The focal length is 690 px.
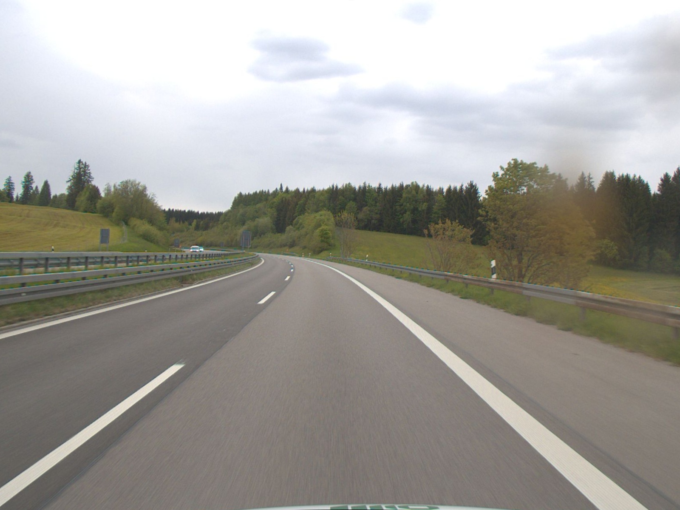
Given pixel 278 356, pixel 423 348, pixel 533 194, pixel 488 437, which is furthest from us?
pixel 533 194

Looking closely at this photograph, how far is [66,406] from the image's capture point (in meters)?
6.80

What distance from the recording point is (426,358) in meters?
9.99

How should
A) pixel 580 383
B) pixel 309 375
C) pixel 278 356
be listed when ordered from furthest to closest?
1. pixel 278 356
2. pixel 309 375
3. pixel 580 383

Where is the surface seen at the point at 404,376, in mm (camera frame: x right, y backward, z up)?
(799, -8487, -1432)

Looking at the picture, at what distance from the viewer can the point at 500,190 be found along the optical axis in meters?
40.3

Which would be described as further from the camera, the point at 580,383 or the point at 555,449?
the point at 580,383

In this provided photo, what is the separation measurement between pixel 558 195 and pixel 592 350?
103 feet

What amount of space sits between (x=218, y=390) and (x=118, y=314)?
9.98m

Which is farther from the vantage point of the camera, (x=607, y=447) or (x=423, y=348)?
(x=423, y=348)

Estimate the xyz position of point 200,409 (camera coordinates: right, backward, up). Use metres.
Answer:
(-1.35, -6.68, -1.42)

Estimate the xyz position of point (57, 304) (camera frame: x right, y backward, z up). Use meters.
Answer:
(-6.81, -16.61, -1.13)

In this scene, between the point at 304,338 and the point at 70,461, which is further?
the point at 304,338

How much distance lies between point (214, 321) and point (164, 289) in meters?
12.2

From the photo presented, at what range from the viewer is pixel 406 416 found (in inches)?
251

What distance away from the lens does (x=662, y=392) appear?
7.62 metres

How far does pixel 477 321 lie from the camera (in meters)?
15.2

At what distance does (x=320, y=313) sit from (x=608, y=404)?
1054 cm

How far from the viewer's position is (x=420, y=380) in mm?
8191

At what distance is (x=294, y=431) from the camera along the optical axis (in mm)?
5898

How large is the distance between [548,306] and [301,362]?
8971mm

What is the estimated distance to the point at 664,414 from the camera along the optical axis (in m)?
6.57

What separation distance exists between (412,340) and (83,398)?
622 centimetres
